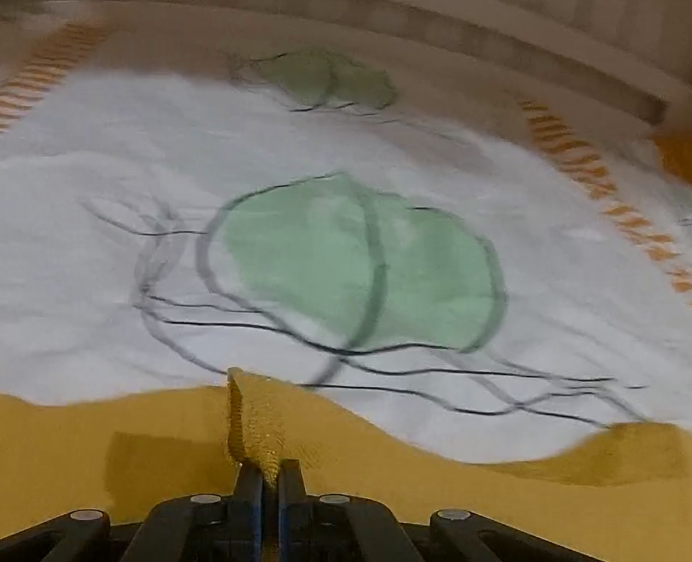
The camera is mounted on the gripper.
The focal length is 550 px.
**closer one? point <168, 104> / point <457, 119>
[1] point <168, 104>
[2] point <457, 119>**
[1] point <168, 104>

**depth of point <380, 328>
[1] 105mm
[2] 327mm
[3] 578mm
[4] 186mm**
[2] 327mm

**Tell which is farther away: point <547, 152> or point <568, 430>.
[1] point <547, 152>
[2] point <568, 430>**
[1] point <547, 152>

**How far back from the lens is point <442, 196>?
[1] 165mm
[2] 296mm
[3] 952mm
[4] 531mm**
[4] 531mm

